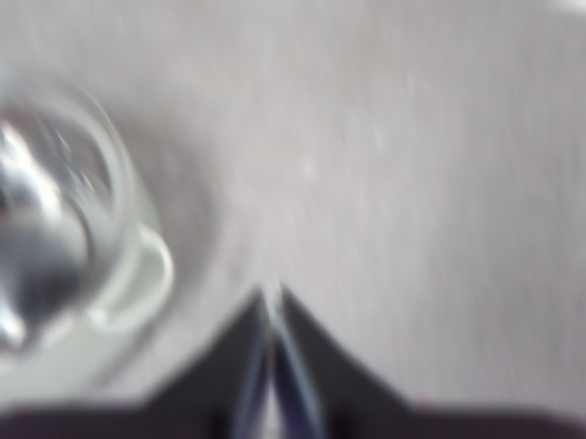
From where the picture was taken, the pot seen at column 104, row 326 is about 35 cm away.
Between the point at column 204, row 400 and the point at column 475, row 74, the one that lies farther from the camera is the point at column 475, row 74.
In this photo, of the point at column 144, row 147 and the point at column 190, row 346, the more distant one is the point at column 144, row 147.
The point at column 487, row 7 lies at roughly 66 cm from the camera.
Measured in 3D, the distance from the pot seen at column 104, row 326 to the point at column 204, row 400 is 30 cm.
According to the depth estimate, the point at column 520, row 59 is 62 cm from the camera.
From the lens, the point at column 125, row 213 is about 37 cm away.
